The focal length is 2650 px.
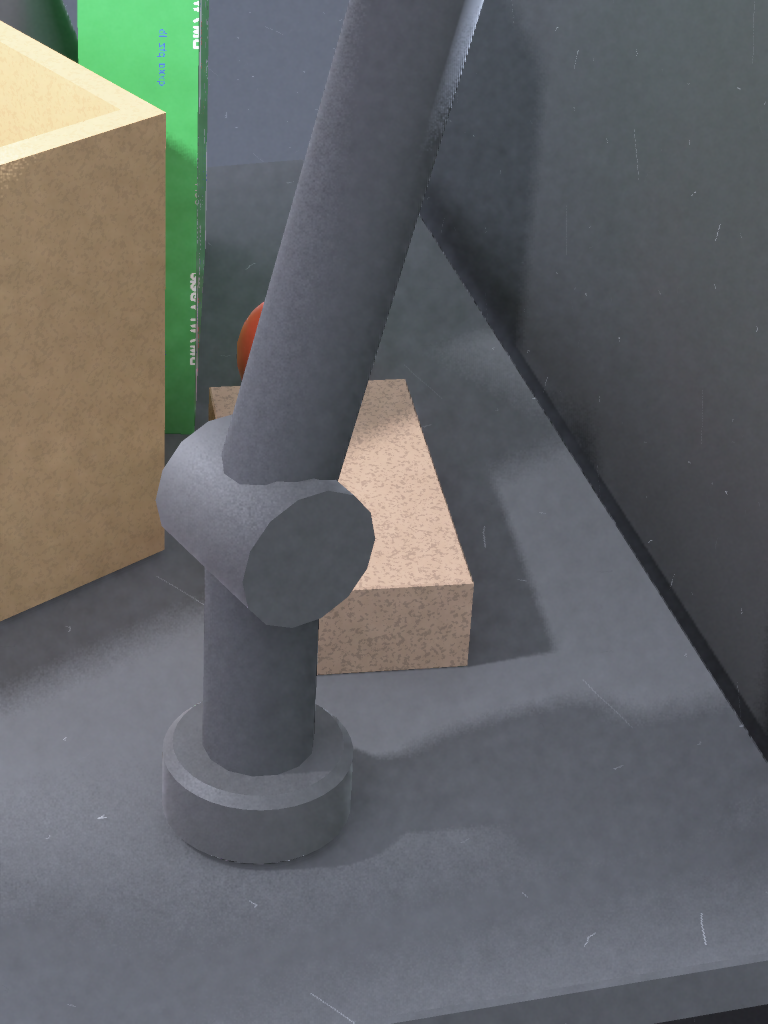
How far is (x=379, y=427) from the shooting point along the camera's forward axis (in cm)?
124.1

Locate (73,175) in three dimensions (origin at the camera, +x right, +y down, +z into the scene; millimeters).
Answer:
(-127, -138, 1084)

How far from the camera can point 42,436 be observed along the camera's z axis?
1138 millimetres

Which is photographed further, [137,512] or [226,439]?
[137,512]

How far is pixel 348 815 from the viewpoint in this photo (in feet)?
3.504

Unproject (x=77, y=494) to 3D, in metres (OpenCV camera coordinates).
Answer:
(-0.135, -0.008, 1.168)

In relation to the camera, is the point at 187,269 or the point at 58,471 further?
the point at 187,269

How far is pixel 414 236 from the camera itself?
1.503 metres

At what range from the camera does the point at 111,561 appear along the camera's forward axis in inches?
47.36

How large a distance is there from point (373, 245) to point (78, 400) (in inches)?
9.86

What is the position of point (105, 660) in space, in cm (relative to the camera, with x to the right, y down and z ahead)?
(-12.1, 6.5, 115.4)

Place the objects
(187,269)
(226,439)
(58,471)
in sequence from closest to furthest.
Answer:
(226,439) → (58,471) → (187,269)

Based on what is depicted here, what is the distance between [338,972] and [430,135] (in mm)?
315

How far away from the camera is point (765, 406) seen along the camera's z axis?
1.125m

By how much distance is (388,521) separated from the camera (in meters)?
1.174

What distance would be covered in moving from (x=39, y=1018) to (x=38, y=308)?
0.990 feet

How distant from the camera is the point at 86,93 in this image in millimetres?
1119

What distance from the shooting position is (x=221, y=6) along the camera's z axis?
3509 millimetres

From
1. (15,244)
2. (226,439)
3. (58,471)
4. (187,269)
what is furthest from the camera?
(187,269)

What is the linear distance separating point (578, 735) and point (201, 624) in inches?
7.02

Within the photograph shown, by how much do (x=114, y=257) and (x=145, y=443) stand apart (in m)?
0.100

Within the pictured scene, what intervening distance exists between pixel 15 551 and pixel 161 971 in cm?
23.9

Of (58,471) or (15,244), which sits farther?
(58,471)
